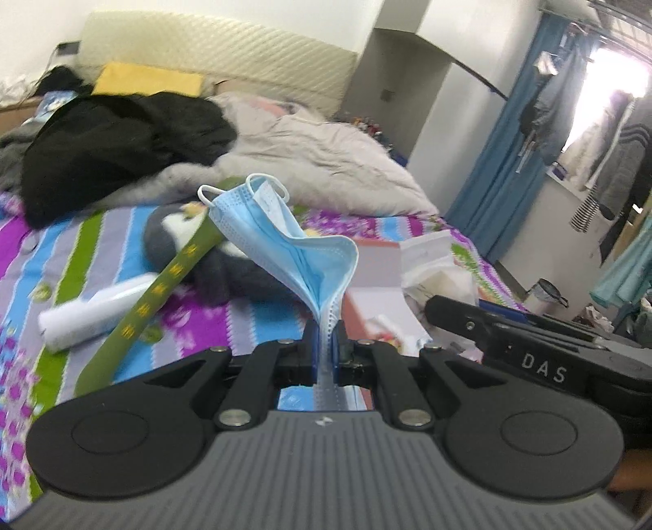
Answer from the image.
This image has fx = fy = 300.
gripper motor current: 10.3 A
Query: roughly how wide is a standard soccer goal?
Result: It's about 7.32 m wide between the posts.
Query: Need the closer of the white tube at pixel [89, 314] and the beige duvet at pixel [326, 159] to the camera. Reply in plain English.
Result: Between the white tube at pixel [89, 314] and the beige duvet at pixel [326, 159], the lens is nearest to the white tube.
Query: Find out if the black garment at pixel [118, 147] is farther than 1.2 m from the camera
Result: no
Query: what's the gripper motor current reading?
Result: 10.3 A
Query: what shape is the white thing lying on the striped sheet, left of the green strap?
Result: It's a long cylinder.
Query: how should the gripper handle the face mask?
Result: Pinch it gently and keep the ear loops from snagging.
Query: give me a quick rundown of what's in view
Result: A gripper is holding a disposable face mask in a bedroom, with a messy bed behind it and clothes hanging by a bright window.
